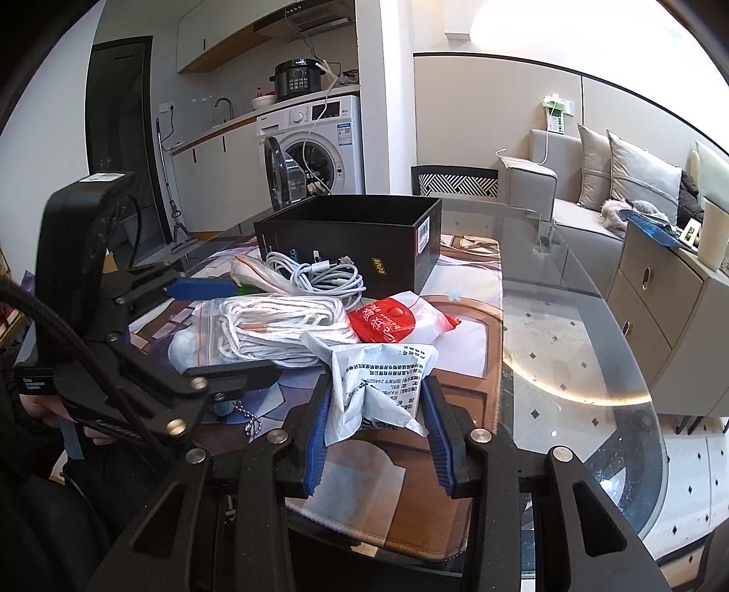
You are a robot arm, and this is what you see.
How far does point x=228, y=185 lie from the point of view of this shot?
Answer: about 159.2 cm
Need the closer of the printed mat @ x=460, y=328 and the white printed packet @ x=378, y=383 to the camera.
Answer: the white printed packet
ok so the washing machine @ x=315, y=150 and the red-and-white packet @ x=392, y=319, which one is further away from the camera in this shot
Answer: the washing machine
How far from point x=228, y=185 is the white printed packet @ x=378, y=383?
Answer: about 203.2 cm
